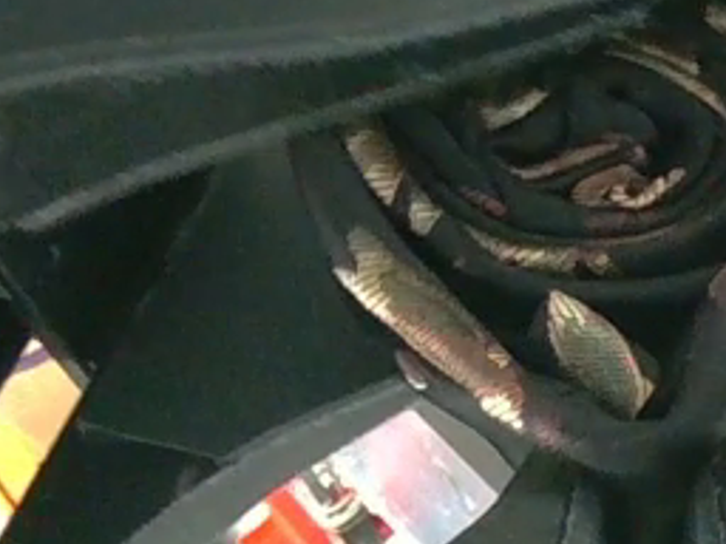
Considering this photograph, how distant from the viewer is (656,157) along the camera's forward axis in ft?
0.457

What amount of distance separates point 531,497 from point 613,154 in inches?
1.84

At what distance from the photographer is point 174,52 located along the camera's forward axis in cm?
12.5

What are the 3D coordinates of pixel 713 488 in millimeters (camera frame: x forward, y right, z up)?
(109, 32, -20)

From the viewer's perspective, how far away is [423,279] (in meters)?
0.136

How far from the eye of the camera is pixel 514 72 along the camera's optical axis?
0.457ft

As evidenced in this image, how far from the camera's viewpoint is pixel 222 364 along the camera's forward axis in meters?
0.187

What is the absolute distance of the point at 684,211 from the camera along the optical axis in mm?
133

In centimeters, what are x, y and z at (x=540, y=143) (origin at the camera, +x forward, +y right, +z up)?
(14.1, 2.1, 1.5)

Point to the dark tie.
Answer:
(613,165)

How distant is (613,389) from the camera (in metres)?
0.127

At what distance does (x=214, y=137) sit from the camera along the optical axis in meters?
0.131
